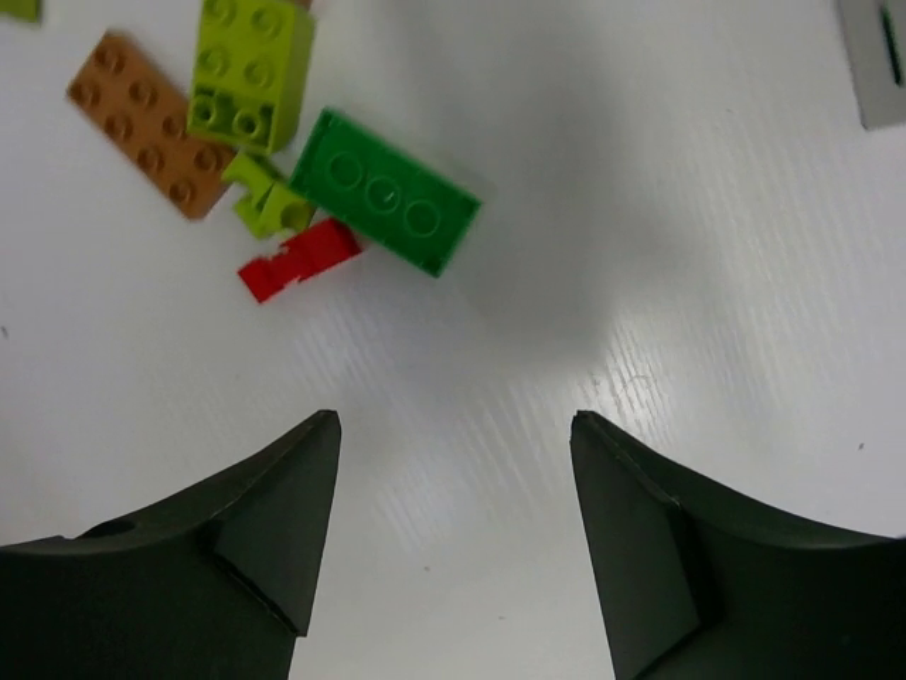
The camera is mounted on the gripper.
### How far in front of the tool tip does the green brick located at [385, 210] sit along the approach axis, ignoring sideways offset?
8.6 cm.

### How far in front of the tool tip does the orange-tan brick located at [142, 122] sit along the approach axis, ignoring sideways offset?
11.4 cm.

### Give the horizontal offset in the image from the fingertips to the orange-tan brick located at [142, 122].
Left: 11.4 cm.

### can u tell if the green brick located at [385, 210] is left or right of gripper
Left.

